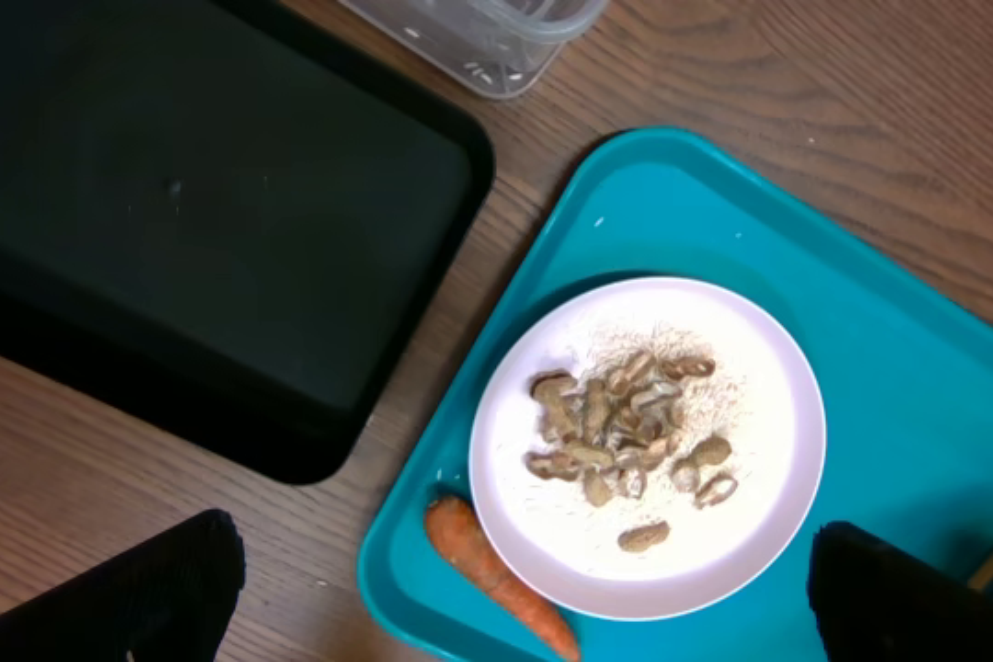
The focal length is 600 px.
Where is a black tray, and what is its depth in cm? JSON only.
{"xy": [50, 320], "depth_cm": 28.7}
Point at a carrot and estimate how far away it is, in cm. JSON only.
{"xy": [458, 539], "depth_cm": 29.6}
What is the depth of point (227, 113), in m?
0.28
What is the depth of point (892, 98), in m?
0.30
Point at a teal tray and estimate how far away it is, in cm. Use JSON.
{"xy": [960, 423], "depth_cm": 33.9}
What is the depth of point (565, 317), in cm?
29.4
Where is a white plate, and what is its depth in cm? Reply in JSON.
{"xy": [679, 304], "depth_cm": 30.1}
